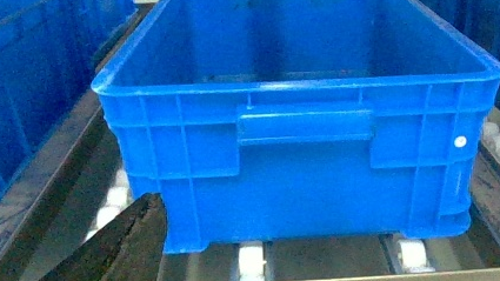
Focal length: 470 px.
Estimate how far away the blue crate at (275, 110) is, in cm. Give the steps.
True span ≈ 30.7 cm
Edges: (107, 121), (493, 97)
Span in the image = √((493 - 107)² + (121 - 97)²) = 387 px
Distance = focal length × true span / span in the image = 470 × 30.7 / 387 = 37.3 cm
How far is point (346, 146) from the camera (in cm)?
39.2
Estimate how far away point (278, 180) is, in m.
0.40
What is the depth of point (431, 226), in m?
0.45
